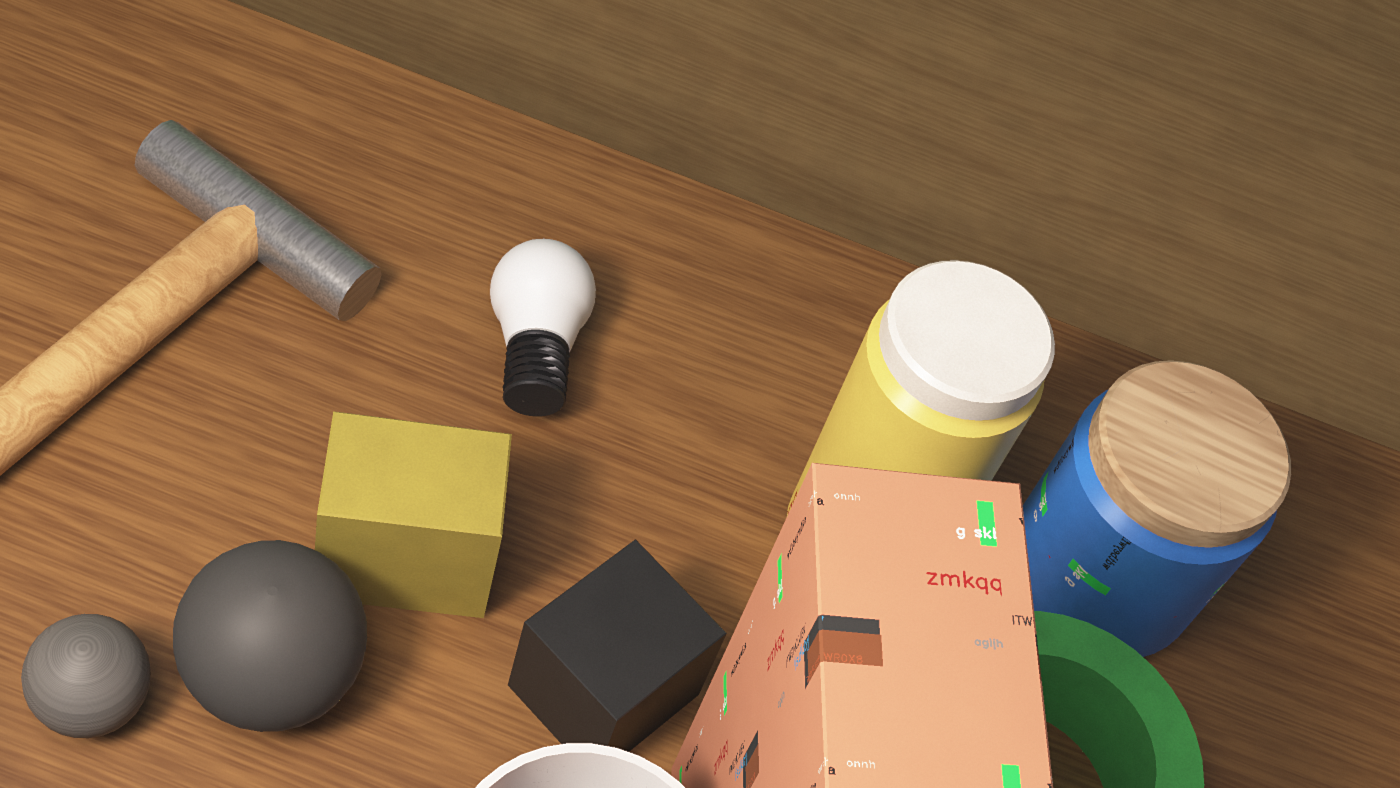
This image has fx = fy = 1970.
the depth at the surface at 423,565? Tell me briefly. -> The surface at 423,565 sits about 71.5 cm away.
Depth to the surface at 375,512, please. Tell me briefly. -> 69.1 cm from the camera.
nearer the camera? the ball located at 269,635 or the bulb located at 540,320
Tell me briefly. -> The ball is closer to the camera.
